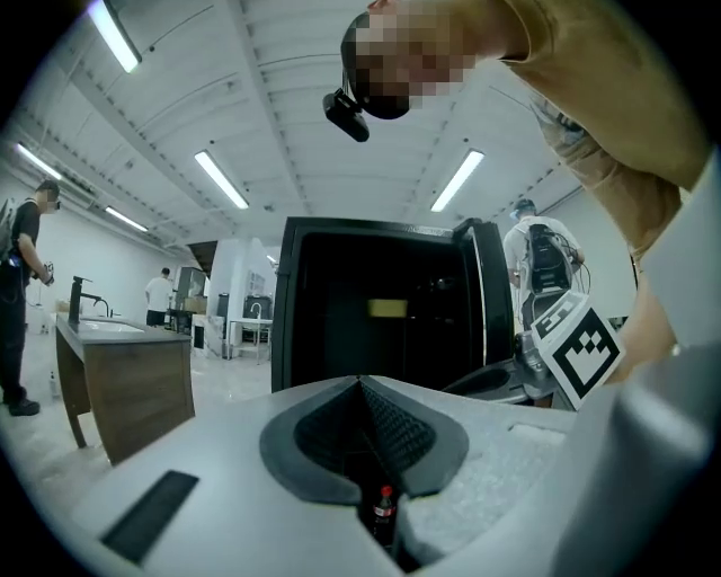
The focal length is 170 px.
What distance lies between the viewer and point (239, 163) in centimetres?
179.4

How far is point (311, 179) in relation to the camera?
230.7cm

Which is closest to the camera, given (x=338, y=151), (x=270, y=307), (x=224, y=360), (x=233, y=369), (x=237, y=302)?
(x=338, y=151)

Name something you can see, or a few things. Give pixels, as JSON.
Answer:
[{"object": "bottle", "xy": [384, 513]}]

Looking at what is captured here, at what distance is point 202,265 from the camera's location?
391.8 cm

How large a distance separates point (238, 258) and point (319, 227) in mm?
3976

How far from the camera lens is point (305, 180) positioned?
7.606 feet

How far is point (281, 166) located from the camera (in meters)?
1.771

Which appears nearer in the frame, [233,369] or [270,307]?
[233,369]

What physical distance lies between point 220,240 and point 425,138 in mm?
4830

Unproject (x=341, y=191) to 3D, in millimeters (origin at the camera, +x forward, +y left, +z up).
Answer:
(2589, 280, 1650)

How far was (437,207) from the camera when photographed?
2.363 meters

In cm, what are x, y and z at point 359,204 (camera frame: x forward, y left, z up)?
(293.4, -2.2, 157.5)

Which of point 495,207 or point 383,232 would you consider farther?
point 495,207

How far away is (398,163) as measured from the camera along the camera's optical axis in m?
2.000

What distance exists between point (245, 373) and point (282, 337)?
2765mm

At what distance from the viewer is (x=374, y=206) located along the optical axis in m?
2.999

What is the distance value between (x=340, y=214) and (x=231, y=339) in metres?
3.378
